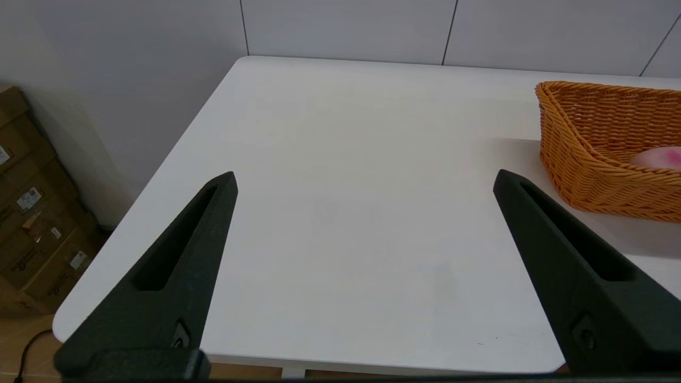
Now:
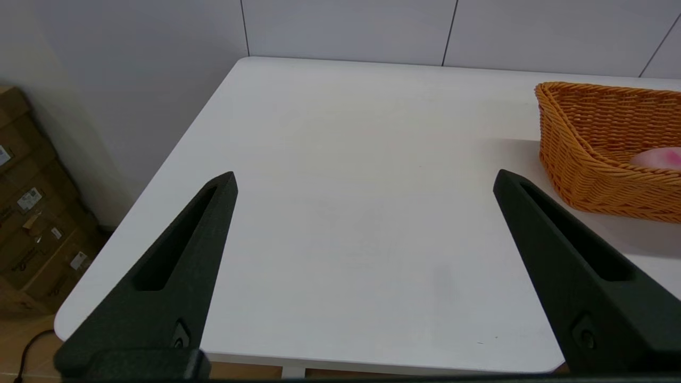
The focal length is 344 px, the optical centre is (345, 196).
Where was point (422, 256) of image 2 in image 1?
[422, 256]
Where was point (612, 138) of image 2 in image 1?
[612, 138]
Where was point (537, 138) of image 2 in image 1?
[538, 138]
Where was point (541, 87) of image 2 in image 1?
[542, 86]
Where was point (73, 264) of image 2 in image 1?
[73, 263]
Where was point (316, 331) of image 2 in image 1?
[316, 331]
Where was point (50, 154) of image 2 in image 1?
[50, 154]
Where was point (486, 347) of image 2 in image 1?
[486, 347]
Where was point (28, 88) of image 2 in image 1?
[27, 88]
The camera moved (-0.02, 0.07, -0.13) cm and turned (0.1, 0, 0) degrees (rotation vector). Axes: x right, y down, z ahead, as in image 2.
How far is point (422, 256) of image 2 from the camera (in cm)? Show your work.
In image 1: (422, 256)
Lens distortion: small
Corrected for the turn = (422, 256) rotated by (-0.1, 0, 0) degrees = (422, 257)
Shift in y = 257 − 256 = 1 px, too small to triangulate
Depth by eye ≈ 35.3 cm
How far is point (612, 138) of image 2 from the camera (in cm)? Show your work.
In image 1: (612, 138)
Lens distortion: small
Corrected for the turn = (612, 138) rotated by (-0.1, 0, 0) degrees = (612, 139)
Shift in y = 139 − 138 = 1 px, too small to triangulate
Depth by eye ≈ 49.0 cm
